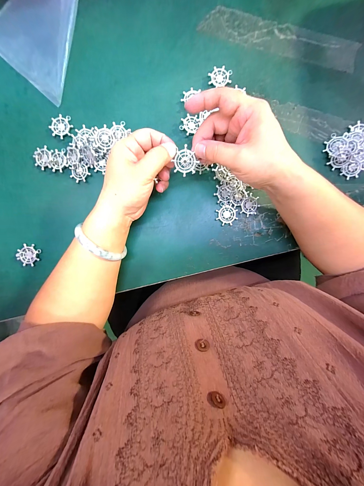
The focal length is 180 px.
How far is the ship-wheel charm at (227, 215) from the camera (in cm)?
27.7
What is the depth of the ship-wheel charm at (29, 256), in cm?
27.6
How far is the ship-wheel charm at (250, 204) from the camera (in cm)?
27.5
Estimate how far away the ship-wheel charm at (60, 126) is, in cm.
27.3
